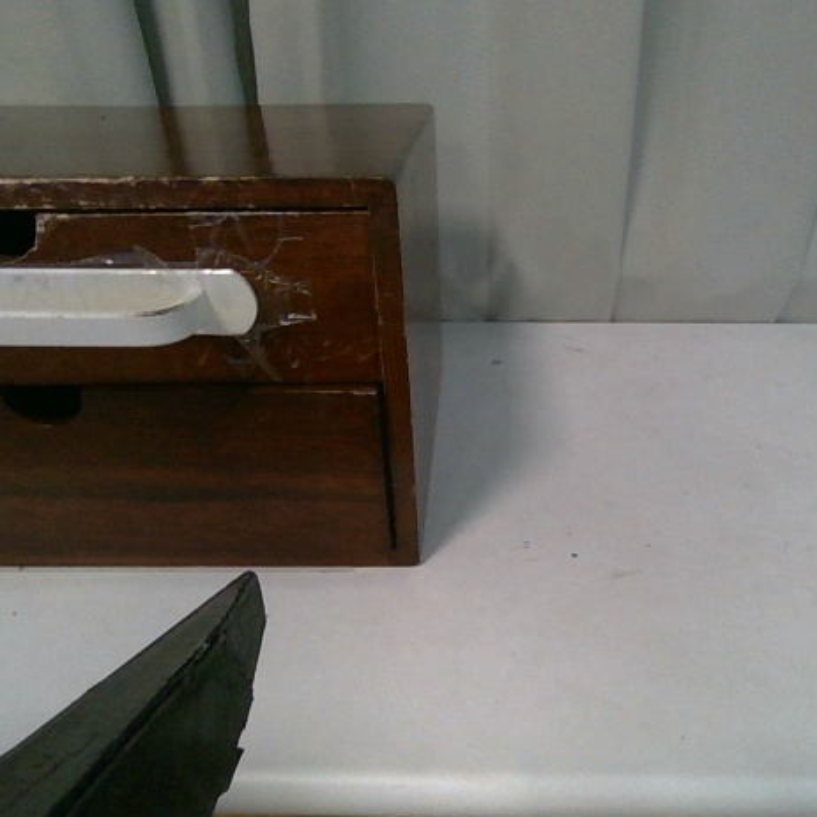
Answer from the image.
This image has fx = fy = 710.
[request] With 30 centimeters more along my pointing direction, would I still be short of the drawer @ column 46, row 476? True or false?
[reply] False.
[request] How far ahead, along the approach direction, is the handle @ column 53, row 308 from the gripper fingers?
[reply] Approximately 8 inches.
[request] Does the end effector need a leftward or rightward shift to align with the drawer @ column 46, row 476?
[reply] For the drawer @ column 46, row 476, it's left.
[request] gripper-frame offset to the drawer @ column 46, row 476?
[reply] Move 9 inches left, 5 inches down and 9 inches forward.
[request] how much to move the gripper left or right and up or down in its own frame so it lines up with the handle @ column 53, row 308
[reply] The alignment correction needed for the handle @ column 53, row 308 in gripper coordinates is 7 inches left and 1 inch down.
